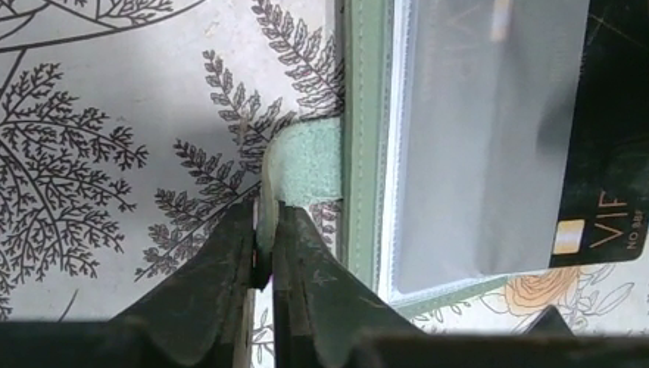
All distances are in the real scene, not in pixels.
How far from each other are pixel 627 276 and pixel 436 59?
0.460ft

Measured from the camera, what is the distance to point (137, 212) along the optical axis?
13.9cm

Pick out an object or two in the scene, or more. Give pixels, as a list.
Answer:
- clear pocket (489, 119)

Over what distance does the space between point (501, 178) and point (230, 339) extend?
0.120 meters

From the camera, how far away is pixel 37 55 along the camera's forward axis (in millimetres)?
117

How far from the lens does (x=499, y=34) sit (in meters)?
0.161

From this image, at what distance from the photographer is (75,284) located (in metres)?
0.138

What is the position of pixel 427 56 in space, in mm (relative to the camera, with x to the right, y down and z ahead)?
(25, -31, 155)

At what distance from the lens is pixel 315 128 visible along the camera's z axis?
15.3 centimetres

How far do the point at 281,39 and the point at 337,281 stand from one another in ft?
0.220

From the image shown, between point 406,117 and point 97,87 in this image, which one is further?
point 406,117

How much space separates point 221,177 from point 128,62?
0.035 m

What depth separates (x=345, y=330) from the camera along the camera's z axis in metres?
0.078

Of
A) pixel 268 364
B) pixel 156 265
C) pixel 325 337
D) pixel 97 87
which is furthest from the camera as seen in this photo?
pixel 268 364

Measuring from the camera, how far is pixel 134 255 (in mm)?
142

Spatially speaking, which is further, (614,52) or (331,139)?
(614,52)

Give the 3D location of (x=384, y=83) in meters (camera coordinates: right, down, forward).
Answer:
(0.014, -0.024, 0.153)

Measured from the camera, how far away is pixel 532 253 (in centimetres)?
19.2
